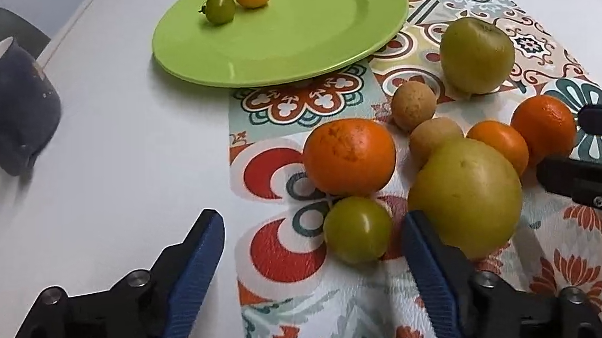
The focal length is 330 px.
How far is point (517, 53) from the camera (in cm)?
22.0
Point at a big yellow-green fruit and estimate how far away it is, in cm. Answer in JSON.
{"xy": [467, 188], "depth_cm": 10.6}
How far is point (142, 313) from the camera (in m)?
0.06
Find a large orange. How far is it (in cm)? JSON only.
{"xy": [349, 155], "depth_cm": 13.0}
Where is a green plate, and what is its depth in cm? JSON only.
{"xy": [332, 10], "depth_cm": 26.7}
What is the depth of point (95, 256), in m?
0.14
